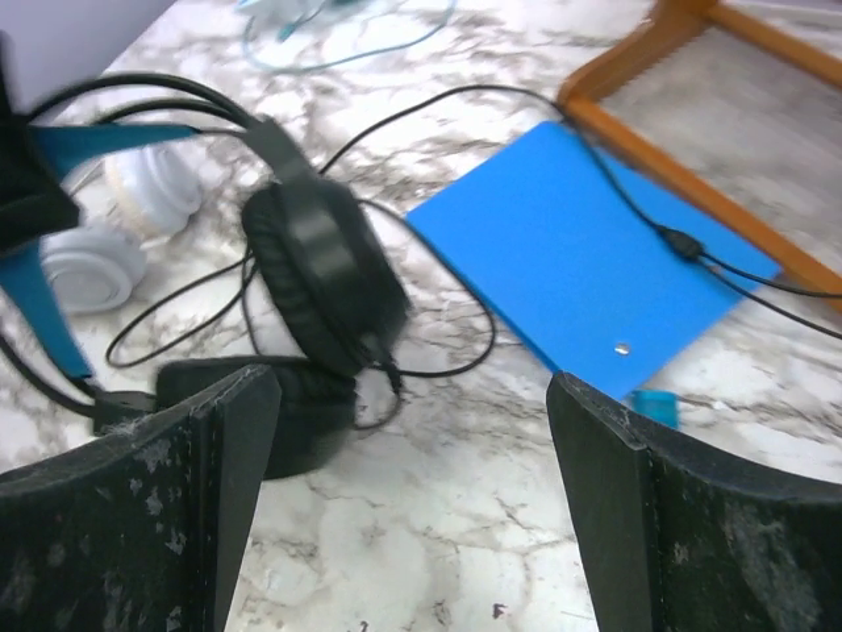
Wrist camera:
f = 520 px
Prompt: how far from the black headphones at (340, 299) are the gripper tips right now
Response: 0.087 m

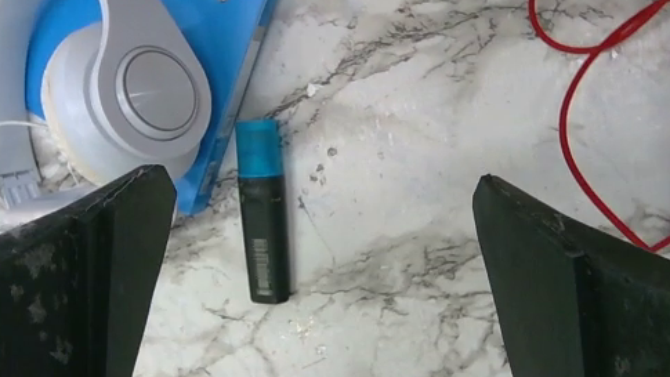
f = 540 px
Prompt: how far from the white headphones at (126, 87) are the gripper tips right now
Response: 0.146 m

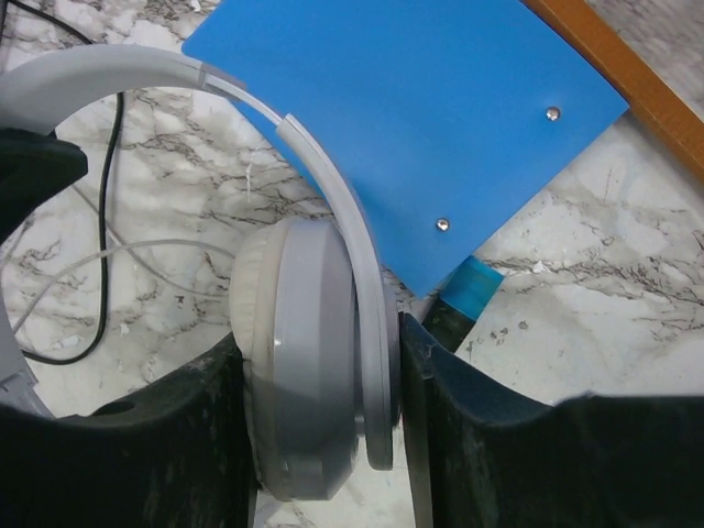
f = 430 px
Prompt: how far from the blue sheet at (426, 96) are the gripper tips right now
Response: 0.169 m

